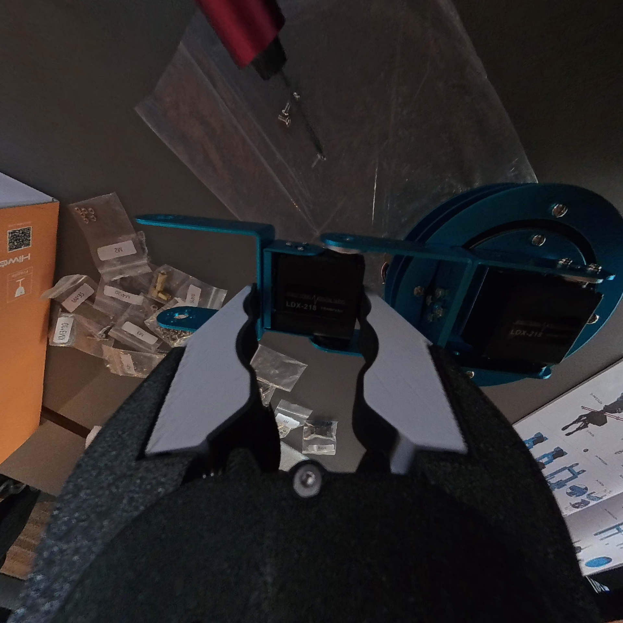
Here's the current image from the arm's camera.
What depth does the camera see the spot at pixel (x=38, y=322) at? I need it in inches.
9.0 in.
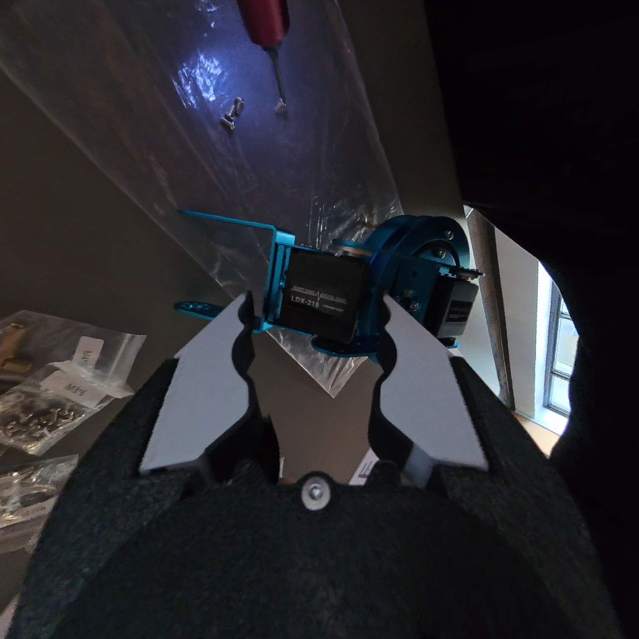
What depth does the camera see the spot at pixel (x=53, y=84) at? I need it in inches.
4.5 in.
